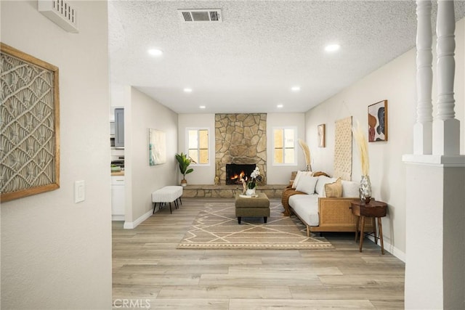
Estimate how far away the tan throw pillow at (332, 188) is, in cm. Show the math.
Opposite edges: (338, 178), (338, 197)
Real size ≈ 30.2 cm
Size in the image = 197 − 178 = 19 px
Focal length ≈ 250 px
Distance = focal length × real size / size in the image = 250 × 30.2 / 19 = 397.4 cm
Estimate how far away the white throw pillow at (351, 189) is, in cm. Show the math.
Opposite edges: (342, 189), (359, 189)
Real size ≈ 26.1 cm
Size in the image = 359 − 342 = 17 px
Distance = focal length × real size / size in the image = 250 × 26.1 / 17 = 383.8 cm
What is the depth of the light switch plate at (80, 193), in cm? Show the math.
Opposite edges: (79, 180), (80, 202)
Real size ≈ 11.8 cm
Size in the image = √((80 − 79)² + (202 − 180)²) = 22 px
Distance = focal length × real size / size in the image = 250 × 11.8 / 22 = 134.1 cm
